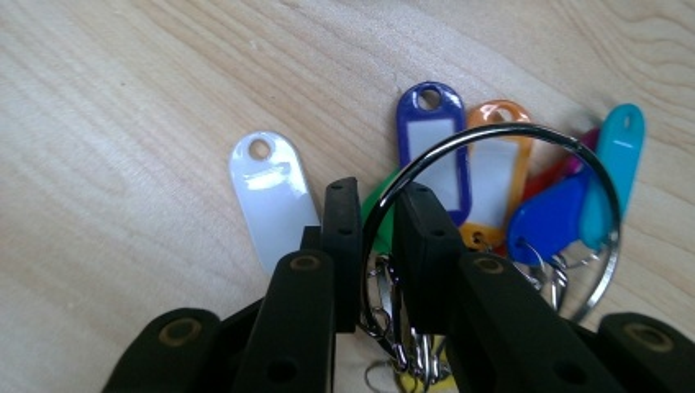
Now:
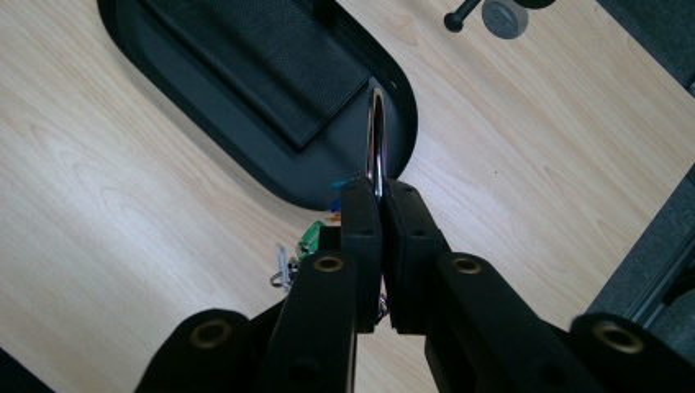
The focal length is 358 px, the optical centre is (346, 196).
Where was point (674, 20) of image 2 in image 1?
out of view
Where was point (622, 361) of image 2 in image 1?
on the gripper
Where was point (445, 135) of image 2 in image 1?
out of view
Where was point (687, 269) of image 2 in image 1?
out of view
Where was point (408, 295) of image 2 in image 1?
on the gripper
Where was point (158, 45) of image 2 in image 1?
out of view
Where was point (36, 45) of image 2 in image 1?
out of view
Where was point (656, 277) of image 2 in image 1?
out of view
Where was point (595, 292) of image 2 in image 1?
out of view
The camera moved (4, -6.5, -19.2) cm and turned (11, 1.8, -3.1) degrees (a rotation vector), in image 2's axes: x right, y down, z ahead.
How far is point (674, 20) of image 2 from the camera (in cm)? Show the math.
Match in image 1: out of view, so can't triangulate
Depth ≈ 113.1 cm
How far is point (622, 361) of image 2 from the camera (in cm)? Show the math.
Match in image 1: it moves with the camera, so can't triangulate
Depth ≈ 5.3 cm
